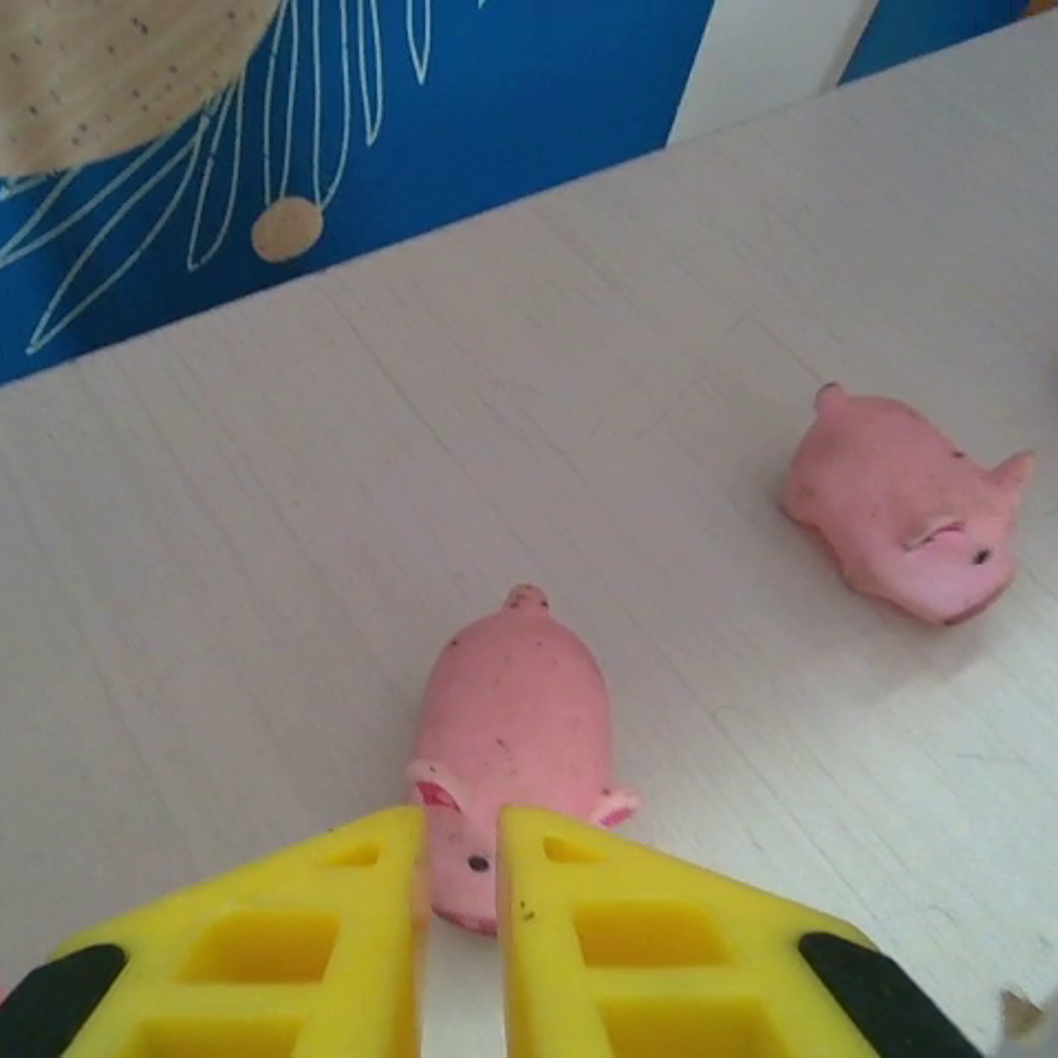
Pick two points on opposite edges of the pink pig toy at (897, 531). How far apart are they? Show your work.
Actual size ≈ 3.2 cm
Opposite edges: (873, 594), (936, 431)
Apparent size = √((936 - 873)² + (594 - 431)²) = 175 px
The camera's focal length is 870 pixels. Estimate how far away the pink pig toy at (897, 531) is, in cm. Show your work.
Depth = focal length · actual size / apparent size = 870 · 3.2 / 175 = 15.9 cm
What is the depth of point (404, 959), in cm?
7.1
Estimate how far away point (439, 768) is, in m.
0.118
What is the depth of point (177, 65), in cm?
31.8
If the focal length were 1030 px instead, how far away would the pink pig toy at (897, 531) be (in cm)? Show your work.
Depth = focal length · actual size / apparent size = 1030 · 3.2 / 175 = 18.8 cm
